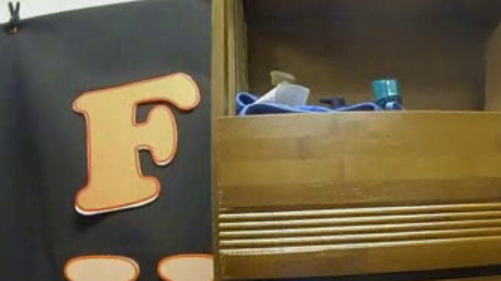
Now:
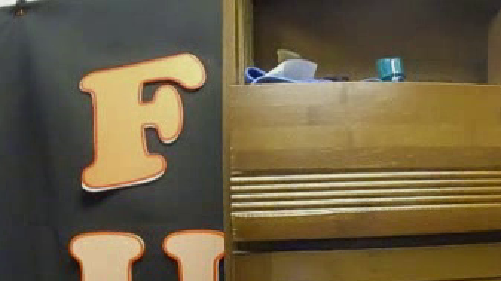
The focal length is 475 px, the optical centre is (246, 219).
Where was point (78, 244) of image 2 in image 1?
[72, 267]
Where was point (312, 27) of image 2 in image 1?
[306, 46]
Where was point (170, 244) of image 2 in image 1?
[164, 268]
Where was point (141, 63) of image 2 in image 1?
[135, 82]
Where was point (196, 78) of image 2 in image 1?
[190, 98]
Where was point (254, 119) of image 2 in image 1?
[244, 152]
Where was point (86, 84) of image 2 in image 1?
[80, 104]
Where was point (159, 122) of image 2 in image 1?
[153, 144]
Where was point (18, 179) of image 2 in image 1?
[12, 200]
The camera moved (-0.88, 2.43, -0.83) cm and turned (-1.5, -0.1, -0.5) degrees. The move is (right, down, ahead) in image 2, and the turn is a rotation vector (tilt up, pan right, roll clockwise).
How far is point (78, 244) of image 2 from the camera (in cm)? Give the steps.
In image 1: (72, 267)
Lens distortion: too large to triangulate
Depth: about 94.0 cm
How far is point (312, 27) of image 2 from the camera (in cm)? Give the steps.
In image 1: (306, 46)
Lens distortion: too large to triangulate
Depth: about 84.6 cm
